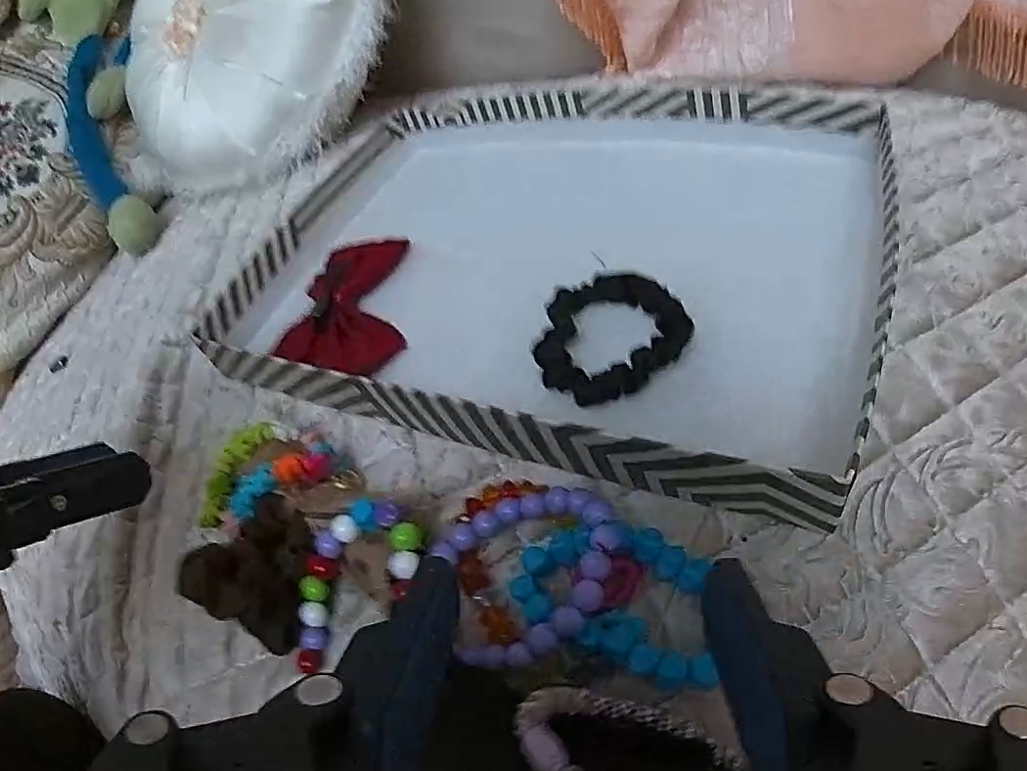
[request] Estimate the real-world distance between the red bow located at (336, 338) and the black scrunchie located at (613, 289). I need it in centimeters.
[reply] About 13.5 cm.
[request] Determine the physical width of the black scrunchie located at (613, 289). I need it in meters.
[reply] About 0.062 m.
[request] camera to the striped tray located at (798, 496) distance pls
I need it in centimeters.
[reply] About 16.5 cm.
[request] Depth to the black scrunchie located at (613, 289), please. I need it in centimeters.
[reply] About 25.3 cm.
